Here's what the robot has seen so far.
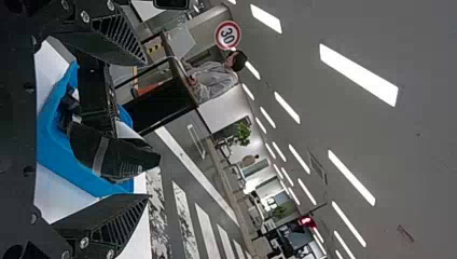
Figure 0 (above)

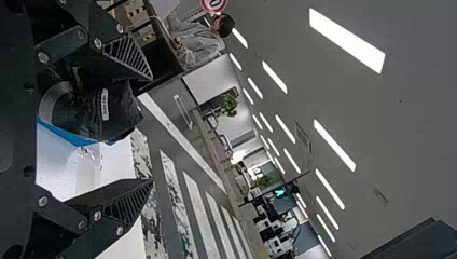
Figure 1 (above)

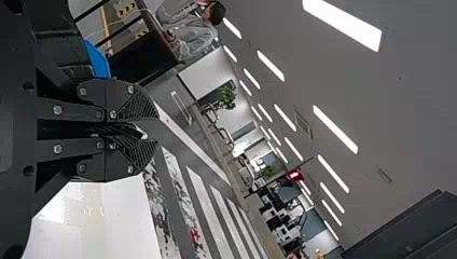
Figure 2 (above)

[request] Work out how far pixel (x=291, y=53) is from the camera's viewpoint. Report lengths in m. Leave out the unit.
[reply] 4.52
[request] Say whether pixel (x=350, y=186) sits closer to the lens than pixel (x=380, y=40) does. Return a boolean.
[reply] False
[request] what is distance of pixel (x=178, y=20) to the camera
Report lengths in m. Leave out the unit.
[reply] 2.32
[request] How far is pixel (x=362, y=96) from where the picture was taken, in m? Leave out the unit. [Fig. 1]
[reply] 2.98
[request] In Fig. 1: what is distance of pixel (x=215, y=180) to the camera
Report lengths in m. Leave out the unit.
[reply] 6.40
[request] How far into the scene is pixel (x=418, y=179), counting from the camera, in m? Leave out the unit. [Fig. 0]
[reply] 2.66
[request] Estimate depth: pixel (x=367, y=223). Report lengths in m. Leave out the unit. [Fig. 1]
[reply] 4.90
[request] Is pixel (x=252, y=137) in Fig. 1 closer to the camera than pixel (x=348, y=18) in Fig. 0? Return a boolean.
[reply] False
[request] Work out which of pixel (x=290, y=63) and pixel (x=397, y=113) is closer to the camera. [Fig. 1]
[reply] pixel (x=397, y=113)
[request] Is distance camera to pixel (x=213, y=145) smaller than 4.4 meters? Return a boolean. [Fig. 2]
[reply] False
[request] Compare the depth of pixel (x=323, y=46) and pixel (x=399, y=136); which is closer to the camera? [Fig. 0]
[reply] pixel (x=399, y=136)
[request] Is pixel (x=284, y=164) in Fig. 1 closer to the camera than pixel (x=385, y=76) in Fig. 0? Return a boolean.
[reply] False
